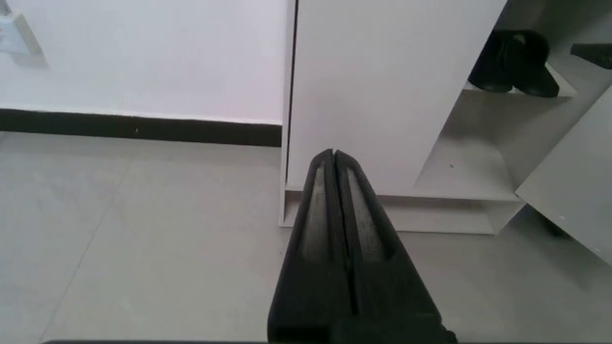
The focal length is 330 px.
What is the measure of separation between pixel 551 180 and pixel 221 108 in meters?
0.627

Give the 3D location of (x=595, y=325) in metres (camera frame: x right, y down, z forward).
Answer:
(0.521, 0.277, 0.566)

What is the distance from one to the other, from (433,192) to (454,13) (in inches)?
12.44

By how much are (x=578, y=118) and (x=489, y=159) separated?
0.582 feet

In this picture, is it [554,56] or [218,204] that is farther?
[218,204]

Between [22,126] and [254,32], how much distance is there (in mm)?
572

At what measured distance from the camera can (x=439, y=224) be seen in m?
0.667

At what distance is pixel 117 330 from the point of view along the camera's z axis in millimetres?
486

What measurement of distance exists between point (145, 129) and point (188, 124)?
0.323ft

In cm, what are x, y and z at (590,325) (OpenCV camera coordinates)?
(51.1, 27.6, 56.5)

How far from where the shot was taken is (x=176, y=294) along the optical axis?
1.740 ft

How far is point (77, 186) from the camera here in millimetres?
650

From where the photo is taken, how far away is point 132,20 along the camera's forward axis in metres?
0.572

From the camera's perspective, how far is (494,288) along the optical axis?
1.961ft

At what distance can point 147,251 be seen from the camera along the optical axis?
0.576 m

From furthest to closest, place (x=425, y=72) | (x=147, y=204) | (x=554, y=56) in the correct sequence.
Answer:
1. (x=147, y=204)
2. (x=554, y=56)
3. (x=425, y=72)

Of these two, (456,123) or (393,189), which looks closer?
(393,189)

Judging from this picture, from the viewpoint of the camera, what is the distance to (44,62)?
2.034ft

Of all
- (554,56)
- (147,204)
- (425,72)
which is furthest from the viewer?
(147,204)

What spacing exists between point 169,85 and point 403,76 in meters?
0.484

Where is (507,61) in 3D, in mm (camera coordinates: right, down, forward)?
(299, -165, 475)

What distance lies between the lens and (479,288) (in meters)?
0.595
